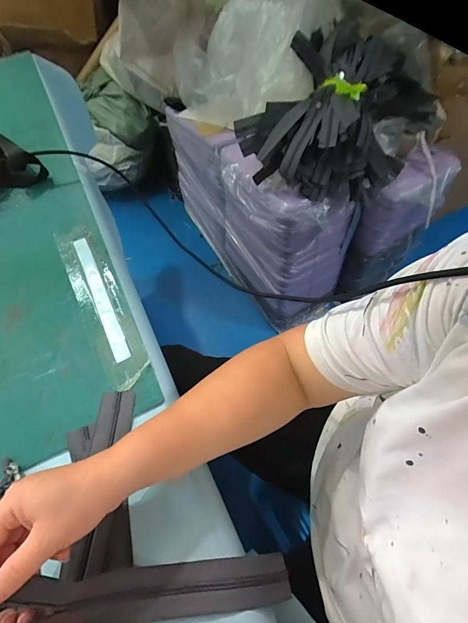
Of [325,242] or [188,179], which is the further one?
[188,179]

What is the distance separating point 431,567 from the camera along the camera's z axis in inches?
9.27

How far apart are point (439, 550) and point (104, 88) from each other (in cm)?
160.8

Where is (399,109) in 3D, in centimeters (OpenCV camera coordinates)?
(42.6, -52.0, 87.0)

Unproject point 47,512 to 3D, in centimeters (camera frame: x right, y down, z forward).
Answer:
(-14.2, 15.4, 25.7)

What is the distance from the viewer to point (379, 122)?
85.8 cm

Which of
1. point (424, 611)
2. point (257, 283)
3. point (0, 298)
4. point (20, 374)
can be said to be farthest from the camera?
point (257, 283)

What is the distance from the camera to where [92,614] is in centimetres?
28.1

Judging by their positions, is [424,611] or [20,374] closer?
[424,611]

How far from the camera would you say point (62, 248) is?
498 millimetres

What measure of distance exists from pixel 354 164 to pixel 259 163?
23.0 cm

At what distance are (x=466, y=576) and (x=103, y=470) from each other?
26.9cm

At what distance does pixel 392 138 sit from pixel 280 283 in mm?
486

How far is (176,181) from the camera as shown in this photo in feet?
4.867

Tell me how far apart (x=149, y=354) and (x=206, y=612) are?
10.13 inches

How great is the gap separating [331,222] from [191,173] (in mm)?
615

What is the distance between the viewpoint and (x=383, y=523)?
28.1cm

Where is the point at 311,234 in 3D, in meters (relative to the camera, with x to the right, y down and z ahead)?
(0.210, -0.210, 0.917)

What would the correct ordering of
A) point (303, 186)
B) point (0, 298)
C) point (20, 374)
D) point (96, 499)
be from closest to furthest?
1. point (96, 499)
2. point (20, 374)
3. point (0, 298)
4. point (303, 186)

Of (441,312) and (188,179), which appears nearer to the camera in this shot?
(441,312)

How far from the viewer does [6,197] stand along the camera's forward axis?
1.805ft

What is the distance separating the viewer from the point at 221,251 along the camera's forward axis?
4.377 feet

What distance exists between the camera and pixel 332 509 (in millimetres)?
403
